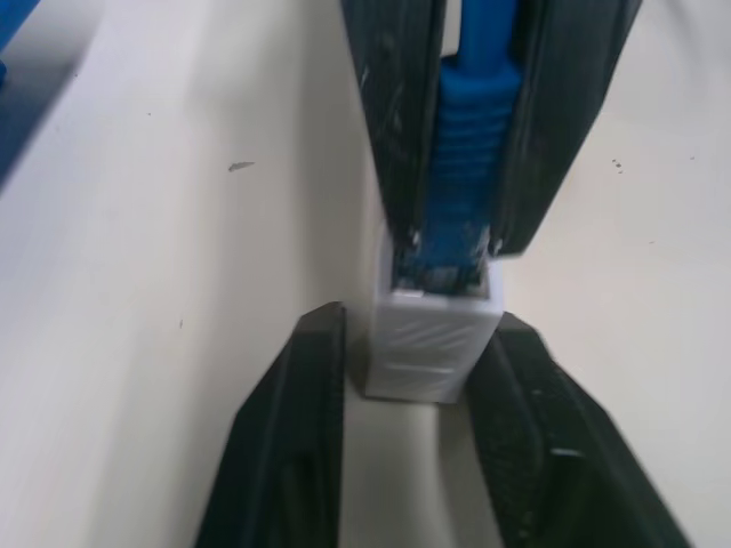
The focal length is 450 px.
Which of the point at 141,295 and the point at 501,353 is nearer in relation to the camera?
the point at 501,353

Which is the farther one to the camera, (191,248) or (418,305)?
(191,248)

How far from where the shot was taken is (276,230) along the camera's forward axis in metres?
0.113

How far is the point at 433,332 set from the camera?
75 millimetres

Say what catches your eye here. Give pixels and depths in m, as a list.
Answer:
- white coupler (433,344): 0.078 m

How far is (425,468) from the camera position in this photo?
0.084m

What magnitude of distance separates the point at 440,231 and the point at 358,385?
0.154 feet

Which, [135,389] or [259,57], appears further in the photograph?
[259,57]

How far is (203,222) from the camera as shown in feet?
0.370

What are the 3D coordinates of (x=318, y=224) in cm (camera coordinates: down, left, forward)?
(-1.3, 1.2, 11.4)

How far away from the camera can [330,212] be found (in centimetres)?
11.6

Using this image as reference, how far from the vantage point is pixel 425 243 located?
0.221 ft

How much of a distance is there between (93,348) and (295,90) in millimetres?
92

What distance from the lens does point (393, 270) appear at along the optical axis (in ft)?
0.241

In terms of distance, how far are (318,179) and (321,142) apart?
0.014 meters

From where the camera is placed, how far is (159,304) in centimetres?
10.1

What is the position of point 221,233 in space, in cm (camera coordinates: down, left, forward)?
(-1.0, 3.6, 11.1)
